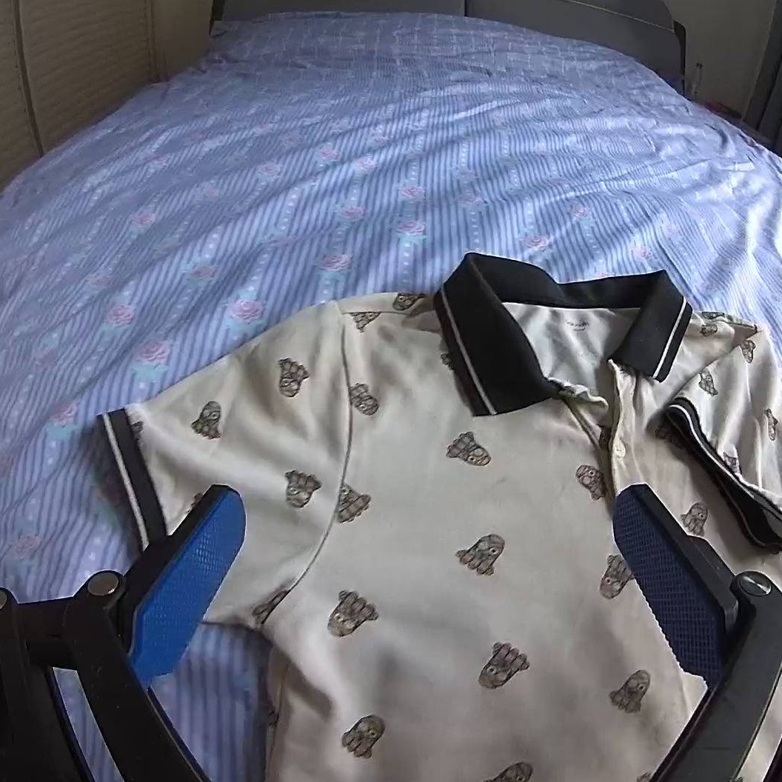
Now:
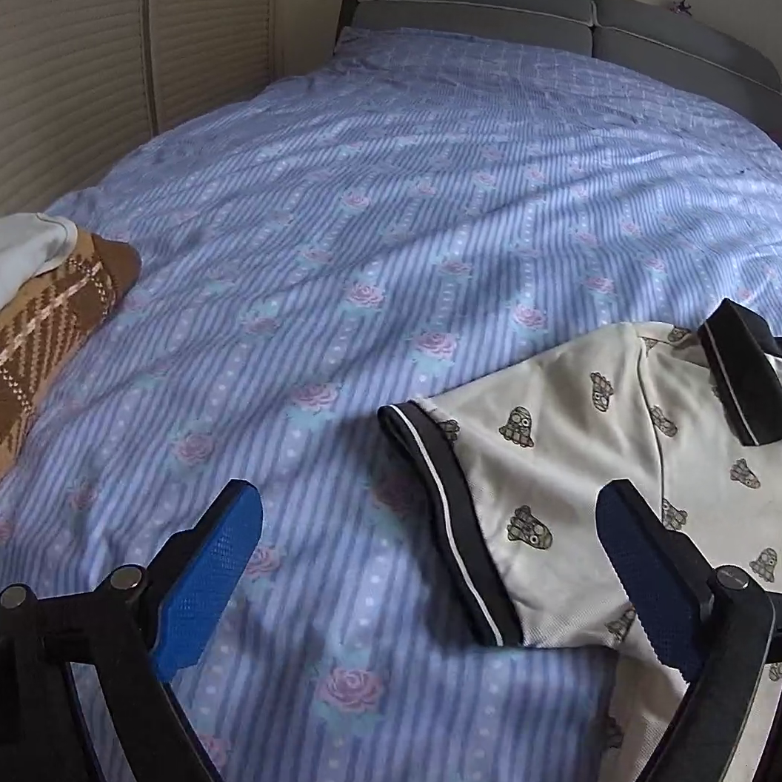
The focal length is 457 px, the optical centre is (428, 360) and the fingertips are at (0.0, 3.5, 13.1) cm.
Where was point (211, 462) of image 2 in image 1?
[6, 474]
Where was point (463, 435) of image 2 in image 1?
[145, 434]
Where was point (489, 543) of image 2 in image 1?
[170, 527]
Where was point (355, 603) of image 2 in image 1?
[76, 576]
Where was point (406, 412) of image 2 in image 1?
[112, 418]
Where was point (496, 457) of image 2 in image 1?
[168, 452]
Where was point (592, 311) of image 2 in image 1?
[312, 292]
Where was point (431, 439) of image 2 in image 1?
[124, 440]
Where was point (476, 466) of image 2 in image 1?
[152, 461]
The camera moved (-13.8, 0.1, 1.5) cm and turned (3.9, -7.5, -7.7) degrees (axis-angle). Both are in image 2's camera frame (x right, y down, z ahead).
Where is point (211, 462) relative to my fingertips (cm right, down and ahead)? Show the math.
Match in image 1: (6, 474)
Lens distortion: too large to triangulate
Depth by eye ~ 19.5 cm
Right of the camera ~ -10.3 cm
Down from the camera ~ 4.8 cm
Offset = (right, down, depth) - fingertips = (-10.3, 4.8, 19.5) - (0.0, 3.5, 13.1) = (-10.3, 1.3, 6.4) cm
Would the fingertips close on that exact spot? no
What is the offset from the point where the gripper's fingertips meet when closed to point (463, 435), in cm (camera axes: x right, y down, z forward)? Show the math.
Match in image 1: (145, 434)
Lens distortion: too large to triangulate
Depth by eye ~ 20.2 cm
Right of the camera = (x - centre x) * depth / focal length = (463 - 428) * 20.2 / 457 = 1.5 cm
Down from the camera = (y - centre y) * depth / focal length = (435 - 360) * 20.2 / 457 = 3.3 cm
Offset = (right, down, depth) - fingertips = (1.5, 3.3, 20.2) - (0.0, 3.5, 13.1) = (1.5, -0.2, 7.1) cm
Would the fingertips close on that exact spot? no
